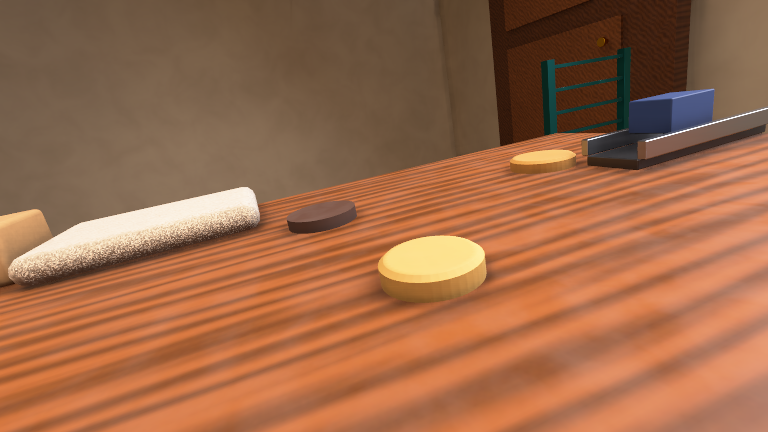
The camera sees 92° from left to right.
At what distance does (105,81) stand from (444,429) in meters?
4.551

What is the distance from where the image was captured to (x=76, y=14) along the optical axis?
337.9cm

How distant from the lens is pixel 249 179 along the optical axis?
13.769 ft

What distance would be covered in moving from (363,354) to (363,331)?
0.024 metres

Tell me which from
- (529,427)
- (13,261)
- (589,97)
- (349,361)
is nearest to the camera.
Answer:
(529,427)

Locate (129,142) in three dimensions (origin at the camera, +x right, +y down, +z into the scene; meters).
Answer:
(-2.559, -0.739, 3.722)

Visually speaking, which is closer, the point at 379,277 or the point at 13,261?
the point at 379,277

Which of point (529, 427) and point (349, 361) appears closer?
point (529, 427)

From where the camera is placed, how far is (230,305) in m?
0.315

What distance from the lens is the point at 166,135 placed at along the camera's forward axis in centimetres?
382.3

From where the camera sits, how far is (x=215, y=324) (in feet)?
0.944

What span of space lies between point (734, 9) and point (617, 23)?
0.547 m

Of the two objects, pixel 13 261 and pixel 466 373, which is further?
pixel 13 261

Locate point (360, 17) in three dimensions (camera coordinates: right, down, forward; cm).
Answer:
(-27.1, -228.5, 426.2)

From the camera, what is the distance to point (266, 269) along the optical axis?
38.1 centimetres

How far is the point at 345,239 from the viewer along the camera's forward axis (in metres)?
0.429

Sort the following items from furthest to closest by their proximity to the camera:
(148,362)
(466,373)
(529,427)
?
(148,362) → (466,373) → (529,427)

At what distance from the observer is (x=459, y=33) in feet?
14.182

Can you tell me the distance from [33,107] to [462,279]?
4661mm

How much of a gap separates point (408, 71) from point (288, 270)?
4.631 meters

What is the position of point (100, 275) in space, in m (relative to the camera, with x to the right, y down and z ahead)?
(-0.350, 0.074, 0.457)

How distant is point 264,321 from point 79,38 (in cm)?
449.9

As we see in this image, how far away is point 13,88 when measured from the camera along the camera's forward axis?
3.330 metres
